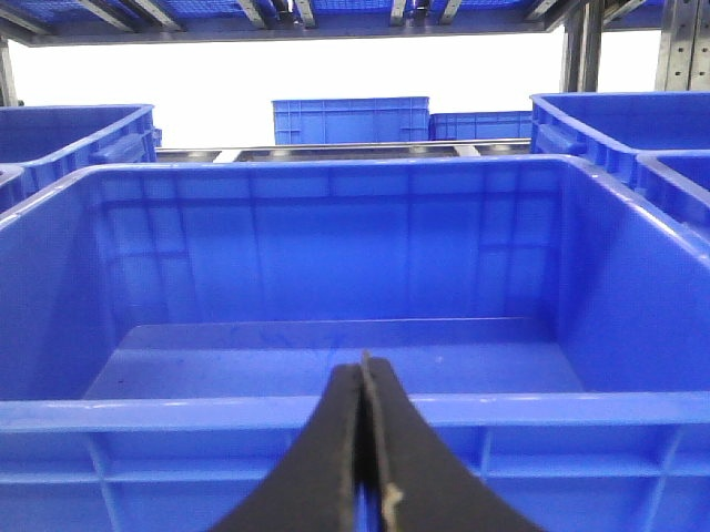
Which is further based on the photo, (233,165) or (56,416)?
(233,165)

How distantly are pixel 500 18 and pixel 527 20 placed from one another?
3.97 inches

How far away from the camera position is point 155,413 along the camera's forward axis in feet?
0.622

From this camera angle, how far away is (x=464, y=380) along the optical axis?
1.479 ft

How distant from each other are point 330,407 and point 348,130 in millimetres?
1455

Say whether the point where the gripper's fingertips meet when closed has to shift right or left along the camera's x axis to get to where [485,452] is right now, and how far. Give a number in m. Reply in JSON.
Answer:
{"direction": "right", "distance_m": 0.044}

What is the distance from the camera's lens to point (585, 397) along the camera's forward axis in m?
0.191

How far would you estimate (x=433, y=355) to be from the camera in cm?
48.3

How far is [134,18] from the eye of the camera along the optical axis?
6.449 ft

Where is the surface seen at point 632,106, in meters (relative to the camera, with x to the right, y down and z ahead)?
(0.398, -0.207, 0.780)

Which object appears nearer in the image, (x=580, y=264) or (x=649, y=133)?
(x=580, y=264)

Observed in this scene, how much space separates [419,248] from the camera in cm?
50.1

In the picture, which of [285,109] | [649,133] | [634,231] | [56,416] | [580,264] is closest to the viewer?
[56,416]

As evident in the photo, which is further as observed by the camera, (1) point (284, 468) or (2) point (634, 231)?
(2) point (634, 231)

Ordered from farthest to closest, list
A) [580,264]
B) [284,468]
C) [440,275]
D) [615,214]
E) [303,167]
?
[440,275]
[303,167]
[580,264]
[615,214]
[284,468]

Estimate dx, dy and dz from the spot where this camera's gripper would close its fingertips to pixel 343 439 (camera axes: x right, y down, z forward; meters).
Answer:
(-0.004, -0.004, -0.034)

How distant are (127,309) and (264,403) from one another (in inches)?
14.57

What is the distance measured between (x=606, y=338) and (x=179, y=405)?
1.042 feet

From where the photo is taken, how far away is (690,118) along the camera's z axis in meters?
0.784

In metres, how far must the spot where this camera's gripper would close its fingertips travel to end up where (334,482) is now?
0.046

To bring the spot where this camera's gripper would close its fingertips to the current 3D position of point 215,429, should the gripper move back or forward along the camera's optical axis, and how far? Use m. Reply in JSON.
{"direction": "forward", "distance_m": 0.071}

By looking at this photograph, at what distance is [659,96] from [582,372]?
525 mm

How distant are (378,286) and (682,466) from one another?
0.335 meters

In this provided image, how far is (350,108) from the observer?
1485 mm

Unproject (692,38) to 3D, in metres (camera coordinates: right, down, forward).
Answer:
(0.808, -0.510, 1.302)

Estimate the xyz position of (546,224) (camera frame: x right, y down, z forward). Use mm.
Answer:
(174, -26, 489)

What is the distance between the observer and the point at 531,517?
8.31 inches
